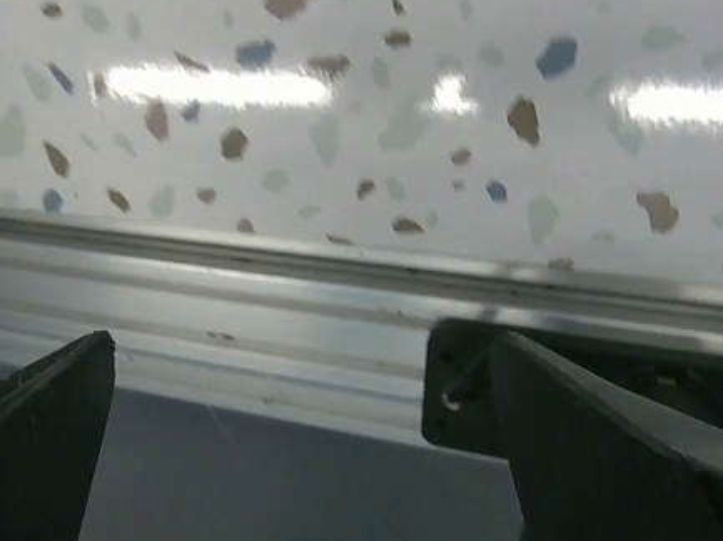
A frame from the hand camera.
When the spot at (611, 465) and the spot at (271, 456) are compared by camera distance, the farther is the spot at (271, 456).
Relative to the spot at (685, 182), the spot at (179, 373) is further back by 11.0 centimeters.
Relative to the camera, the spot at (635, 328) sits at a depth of 28.5 centimeters.
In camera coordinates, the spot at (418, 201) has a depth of 28.8 centimeters.
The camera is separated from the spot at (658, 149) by 25.5 centimeters.
